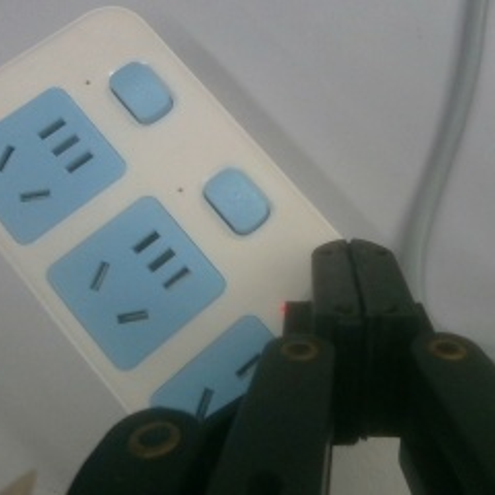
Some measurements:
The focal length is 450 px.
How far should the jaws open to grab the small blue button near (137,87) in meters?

0.012 meters

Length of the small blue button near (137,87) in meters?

0.019 meters

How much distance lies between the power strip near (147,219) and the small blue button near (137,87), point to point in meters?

0.039 meters

